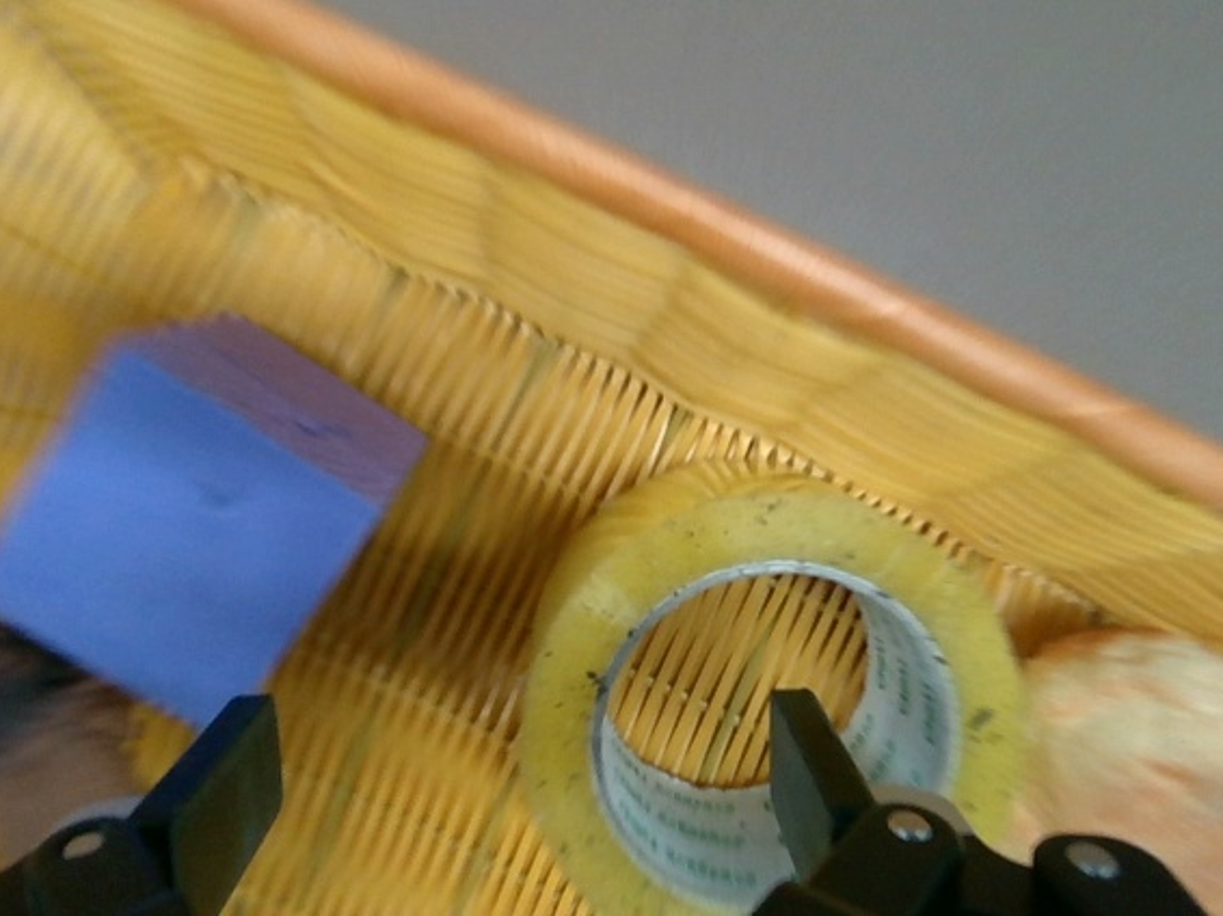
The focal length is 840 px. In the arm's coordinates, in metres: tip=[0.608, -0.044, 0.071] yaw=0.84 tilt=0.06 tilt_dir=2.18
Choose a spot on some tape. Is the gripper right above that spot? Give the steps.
Tape: pixel (578, 636)
Where the gripper would land: (530, 676)
Gap right in the picture: about 0.010 m
Gap up in the picture: about 0.009 m
Picture right, in the arm's axes = (cos(yaw), sin(yaw)) = (cos(0.84), sin(0.84)) = (0.667, 0.745)
Picture up, in the arm's axes = (-sin(yaw), cos(yaw)) = (-0.745, 0.667)
Move = gap right * picture right + gap up * picture up = 0.010 * (0.667, 0.745) + 0.009 * (-0.745, 0.667) = (0.000, 0.013) m
New position = tip + move = (0.608, -0.044) + (0.000, 0.013) = (0.608, -0.031) m
Length of the move = sqrt(0.000^2 + 0.013^2) = 0.013 m
Lined up (within 0.02 m)? 0.013 < 0.02, so yes
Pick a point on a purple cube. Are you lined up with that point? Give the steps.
Purple cube: pixel (189, 506)
Where the gripper would land: (530, 676)
Gap right in the picture: about -0.066 m
Gap up in the picture: about 0.040 m
Picture right, in the arm's axes = (cos(yaw), sin(yaw)) = (cos(0.84), sin(0.84)) = (0.667, 0.745)
Picture up, in the arm's axes = (-sin(yaw), cos(yaw)) = (-0.745, 0.667)
Move = gap right * picture right + gap up * picture up = -0.066 * (0.667, 0.745) + 0.040 * (-0.745, 0.667) = (-0.074, -0.022) m
New position = tip + move = (0.608, -0.044) + (-0.074, -0.022) = (0.534, -0.066) m
Length of the move = sqrt((-0.074)^2 + (-0.022)^2) = 0.077 m
Lined up (within 0.02 m)? 0.077 >= 0.02, so no
